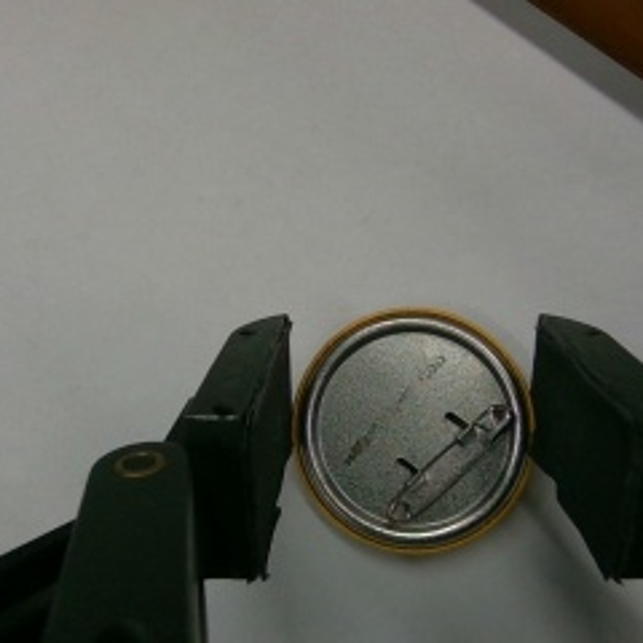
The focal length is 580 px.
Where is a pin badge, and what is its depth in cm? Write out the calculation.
Position in the image: (411, 427)
Endpoints: (415, 309), (415, 553)
Size in the image = 553 − 309 = 244 px
Actual size ≈ 3.8 cm
Distance = focal length × actual size / size in the image = 580 × 3.8 / 244 = 9.0 cm
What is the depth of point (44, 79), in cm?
15.7
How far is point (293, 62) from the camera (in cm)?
15.4
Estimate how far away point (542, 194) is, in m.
0.13
